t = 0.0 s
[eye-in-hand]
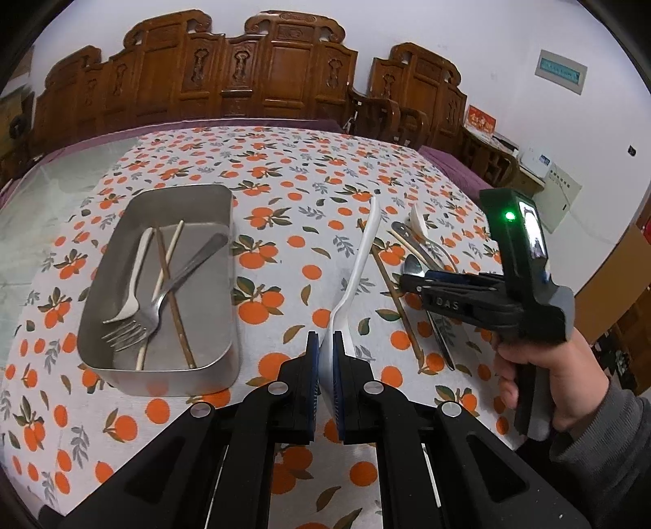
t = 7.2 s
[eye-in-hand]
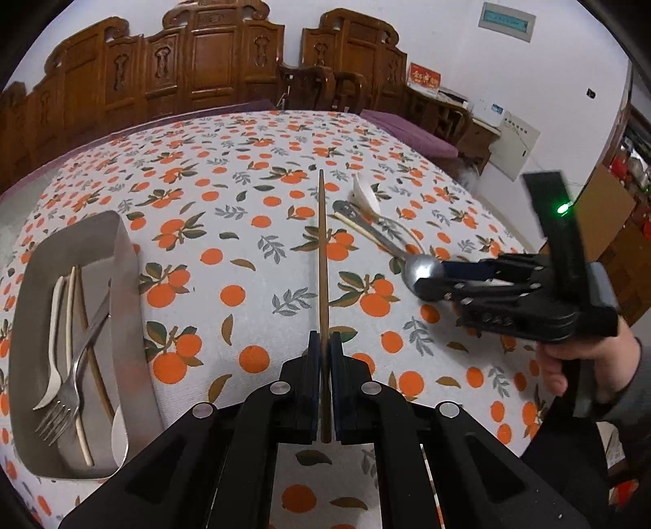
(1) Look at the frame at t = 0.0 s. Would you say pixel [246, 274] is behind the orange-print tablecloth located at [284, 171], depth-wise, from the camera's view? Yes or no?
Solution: No.
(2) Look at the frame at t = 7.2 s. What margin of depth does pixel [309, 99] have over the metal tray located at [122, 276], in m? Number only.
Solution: 0.586
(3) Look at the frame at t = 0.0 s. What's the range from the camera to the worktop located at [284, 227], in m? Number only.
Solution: 0.304
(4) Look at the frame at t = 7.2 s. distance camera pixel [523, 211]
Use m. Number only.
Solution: 1.269
